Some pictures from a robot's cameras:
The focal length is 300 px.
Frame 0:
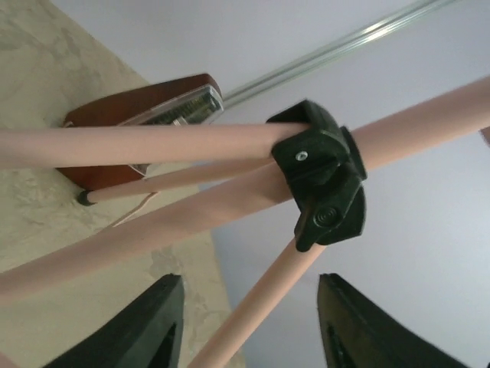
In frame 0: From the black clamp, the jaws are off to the left as seen in the photo.
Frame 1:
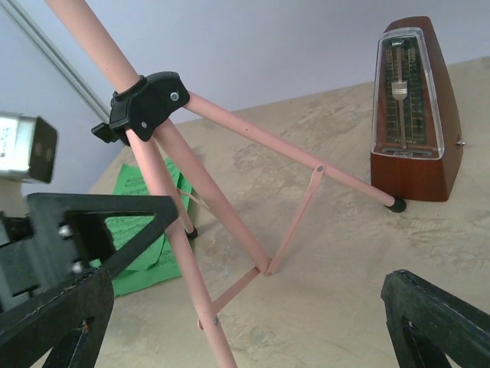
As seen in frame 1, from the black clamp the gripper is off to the right.
